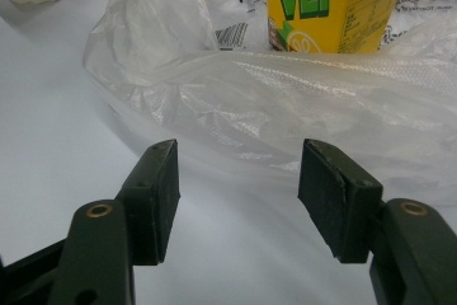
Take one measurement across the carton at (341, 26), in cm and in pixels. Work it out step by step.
True span ≈ 7.1 cm
Edge pixels: (269, 26), (385, 26)
Apparent span = 385 - 269 = 116 px
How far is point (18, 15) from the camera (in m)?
0.318
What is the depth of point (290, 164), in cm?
16.0
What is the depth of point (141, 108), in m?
0.200
